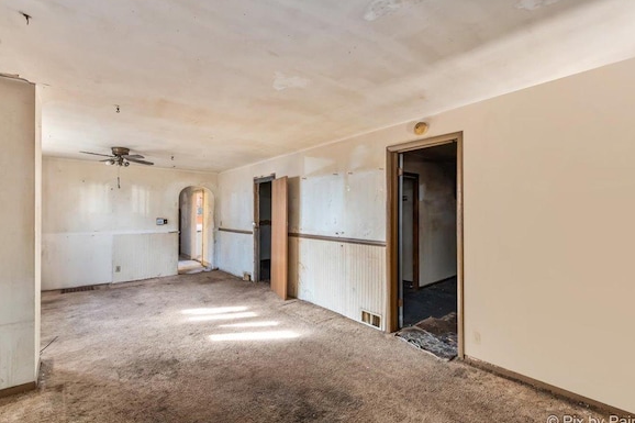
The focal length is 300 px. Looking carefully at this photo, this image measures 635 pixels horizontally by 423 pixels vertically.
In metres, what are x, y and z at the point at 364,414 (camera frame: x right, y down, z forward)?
(0.32, 1.36, 2.01)

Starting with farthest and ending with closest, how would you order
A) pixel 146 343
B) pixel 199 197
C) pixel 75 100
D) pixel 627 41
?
pixel 199 197 → pixel 146 343 → pixel 75 100 → pixel 627 41

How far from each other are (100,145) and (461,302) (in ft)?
16.5

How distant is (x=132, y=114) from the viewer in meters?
2.97

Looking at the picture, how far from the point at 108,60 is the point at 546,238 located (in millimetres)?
3280

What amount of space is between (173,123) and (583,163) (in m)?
3.69

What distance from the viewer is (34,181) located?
92.4 inches

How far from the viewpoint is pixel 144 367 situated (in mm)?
2649

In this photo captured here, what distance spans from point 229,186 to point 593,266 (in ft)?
20.6

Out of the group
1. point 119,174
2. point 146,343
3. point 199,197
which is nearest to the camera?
point 146,343

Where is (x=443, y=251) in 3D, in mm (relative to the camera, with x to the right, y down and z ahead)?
(2425, 758, 5695)

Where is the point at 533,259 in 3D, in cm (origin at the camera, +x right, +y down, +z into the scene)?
(167, 37, 228)

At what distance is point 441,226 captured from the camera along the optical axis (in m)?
5.63

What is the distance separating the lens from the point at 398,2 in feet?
4.43

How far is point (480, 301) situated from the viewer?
258 centimetres

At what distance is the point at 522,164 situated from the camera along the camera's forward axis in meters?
2.33

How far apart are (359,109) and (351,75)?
2.41 ft

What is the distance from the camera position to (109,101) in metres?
2.61

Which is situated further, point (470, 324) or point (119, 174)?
point (119, 174)

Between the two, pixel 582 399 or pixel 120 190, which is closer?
pixel 582 399

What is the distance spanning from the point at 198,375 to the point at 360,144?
2.93m

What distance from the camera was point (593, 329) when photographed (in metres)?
2.02

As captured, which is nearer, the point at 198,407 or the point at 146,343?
the point at 198,407
